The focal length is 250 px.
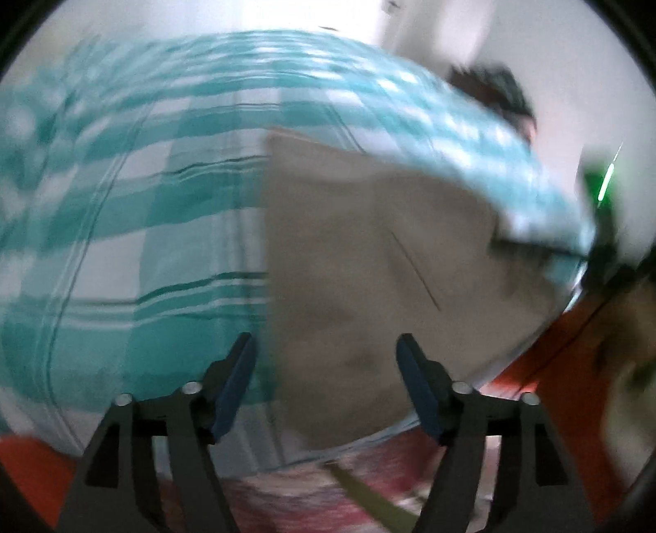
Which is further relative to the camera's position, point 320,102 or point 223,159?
point 320,102

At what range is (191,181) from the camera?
0.249 meters

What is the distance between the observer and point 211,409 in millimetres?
66

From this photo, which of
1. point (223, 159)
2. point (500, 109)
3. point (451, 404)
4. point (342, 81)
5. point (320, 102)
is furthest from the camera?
point (500, 109)

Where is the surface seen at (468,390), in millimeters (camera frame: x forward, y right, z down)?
(69, 48, 42)

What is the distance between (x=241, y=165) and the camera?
0.911 feet

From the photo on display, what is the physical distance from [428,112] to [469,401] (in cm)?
65.9

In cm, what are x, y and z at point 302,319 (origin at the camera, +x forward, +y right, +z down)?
(16.9, -1.7, 3.6)

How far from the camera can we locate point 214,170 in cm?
26.5

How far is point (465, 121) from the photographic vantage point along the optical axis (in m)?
0.568

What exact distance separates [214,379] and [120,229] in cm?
22.3

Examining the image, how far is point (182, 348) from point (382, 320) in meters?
0.138

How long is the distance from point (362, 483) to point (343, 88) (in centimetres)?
80.8

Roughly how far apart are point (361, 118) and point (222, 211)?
1.026 ft

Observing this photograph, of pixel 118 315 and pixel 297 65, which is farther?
pixel 297 65

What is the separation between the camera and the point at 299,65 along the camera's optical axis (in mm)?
533

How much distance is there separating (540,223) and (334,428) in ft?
1.682

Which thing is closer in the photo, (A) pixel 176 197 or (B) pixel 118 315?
(B) pixel 118 315

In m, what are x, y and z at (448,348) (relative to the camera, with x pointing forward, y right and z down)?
(0.173, 0.094, 0.063)

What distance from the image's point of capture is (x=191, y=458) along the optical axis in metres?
0.043

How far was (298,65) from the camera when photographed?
53.0 cm

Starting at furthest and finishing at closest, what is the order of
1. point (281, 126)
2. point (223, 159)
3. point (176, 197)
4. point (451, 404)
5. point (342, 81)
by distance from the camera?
1. point (342, 81)
2. point (281, 126)
3. point (223, 159)
4. point (176, 197)
5. point (451, 404)

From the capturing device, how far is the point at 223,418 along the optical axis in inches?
2.68
